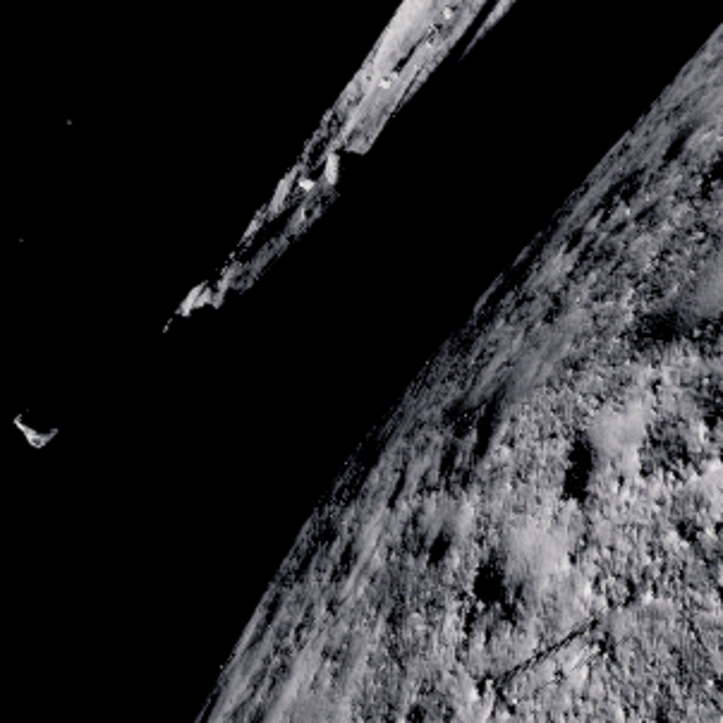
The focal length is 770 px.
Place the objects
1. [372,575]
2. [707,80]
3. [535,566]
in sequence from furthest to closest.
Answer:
[707,80], [372,575], [535,566]

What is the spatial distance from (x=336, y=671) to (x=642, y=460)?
3821mm

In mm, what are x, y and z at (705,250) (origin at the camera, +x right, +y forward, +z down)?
(2565, 5728, -854)

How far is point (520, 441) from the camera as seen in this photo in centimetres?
650

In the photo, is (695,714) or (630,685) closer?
(695,714)

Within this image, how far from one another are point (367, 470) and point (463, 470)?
13.9 ft

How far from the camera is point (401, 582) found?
23.2 feet

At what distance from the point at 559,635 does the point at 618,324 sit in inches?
111

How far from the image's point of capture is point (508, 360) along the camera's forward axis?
342 inches

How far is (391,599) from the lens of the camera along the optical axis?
23.0 feet

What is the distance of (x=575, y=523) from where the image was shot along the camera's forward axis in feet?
15.8

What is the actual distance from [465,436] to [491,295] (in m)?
6.16

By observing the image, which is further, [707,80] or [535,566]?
[707,80]

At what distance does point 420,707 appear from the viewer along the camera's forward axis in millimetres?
5338

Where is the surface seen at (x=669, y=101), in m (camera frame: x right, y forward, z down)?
(5.44, 13.29, -4.62)

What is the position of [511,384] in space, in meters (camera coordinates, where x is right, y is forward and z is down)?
(1.52, 7.85, 0.19)

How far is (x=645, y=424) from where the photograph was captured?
4731 mm

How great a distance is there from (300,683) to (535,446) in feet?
11.5

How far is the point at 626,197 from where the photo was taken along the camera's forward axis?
9422 mm

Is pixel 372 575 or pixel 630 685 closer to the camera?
pixel 630 685

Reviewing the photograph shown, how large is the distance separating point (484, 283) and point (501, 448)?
9.74 meters

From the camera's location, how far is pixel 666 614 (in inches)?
141

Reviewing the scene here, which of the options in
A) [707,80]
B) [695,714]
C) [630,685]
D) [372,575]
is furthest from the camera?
[707,80]
